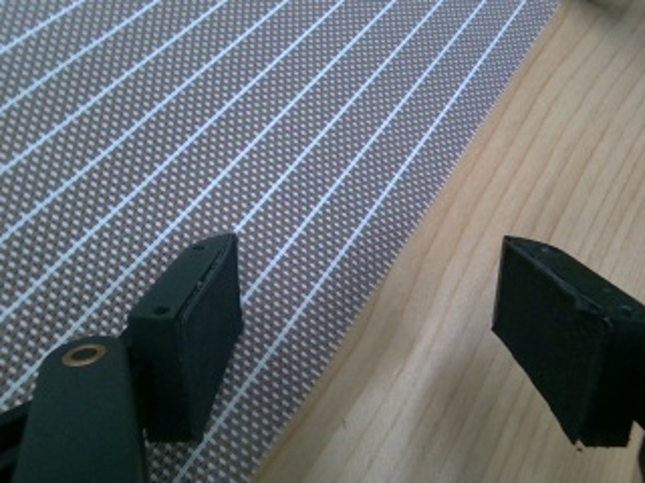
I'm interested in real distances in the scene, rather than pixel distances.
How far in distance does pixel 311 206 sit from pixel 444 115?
0.194 ft

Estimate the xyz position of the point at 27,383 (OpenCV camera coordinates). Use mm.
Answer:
(-62, 30, 92)

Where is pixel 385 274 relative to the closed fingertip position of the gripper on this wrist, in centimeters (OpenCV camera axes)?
(0.6, 0.2, 0.7)

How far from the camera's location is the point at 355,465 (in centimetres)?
10.3

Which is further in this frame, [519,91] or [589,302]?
[519,91]

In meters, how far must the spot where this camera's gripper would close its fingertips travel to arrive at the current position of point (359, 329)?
0.015

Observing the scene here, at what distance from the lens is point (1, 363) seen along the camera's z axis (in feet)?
0.301

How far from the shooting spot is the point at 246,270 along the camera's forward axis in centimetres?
11.1

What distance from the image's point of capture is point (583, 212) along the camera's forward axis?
0.482 ft

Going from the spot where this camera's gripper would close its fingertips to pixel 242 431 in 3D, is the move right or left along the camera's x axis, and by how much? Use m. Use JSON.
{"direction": "left", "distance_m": 0.030}

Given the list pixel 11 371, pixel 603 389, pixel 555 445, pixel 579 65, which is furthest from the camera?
pixel 579 65

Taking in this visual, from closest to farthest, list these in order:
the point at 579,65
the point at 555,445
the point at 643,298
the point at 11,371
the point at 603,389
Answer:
the point at 603,389, the point at 11,371, the point at 555,445, the point at 643,298, the point at 579,65

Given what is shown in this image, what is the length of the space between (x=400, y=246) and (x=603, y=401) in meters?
0.066

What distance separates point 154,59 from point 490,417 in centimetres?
13.5

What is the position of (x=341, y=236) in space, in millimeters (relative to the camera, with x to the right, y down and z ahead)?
(5, -1, 121)

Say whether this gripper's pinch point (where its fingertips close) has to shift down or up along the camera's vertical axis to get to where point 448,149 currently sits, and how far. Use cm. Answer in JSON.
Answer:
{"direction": "up", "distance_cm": 3.7}

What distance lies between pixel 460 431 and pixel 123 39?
141 millimetres

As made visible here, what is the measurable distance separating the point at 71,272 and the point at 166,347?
5.0 centimetres

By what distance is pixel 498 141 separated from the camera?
5.81 inches

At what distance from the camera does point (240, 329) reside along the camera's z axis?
106 mm

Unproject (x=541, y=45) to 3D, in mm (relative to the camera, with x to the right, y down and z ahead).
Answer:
(86, -78, 170)

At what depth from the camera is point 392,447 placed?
106 mm

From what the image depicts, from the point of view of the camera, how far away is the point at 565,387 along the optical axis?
0.244 feet

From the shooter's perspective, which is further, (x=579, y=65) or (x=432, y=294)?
(x=579, y=65)

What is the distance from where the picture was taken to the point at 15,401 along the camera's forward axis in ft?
0.296

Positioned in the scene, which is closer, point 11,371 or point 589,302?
point 589,302

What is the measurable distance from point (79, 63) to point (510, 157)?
0.439 ft
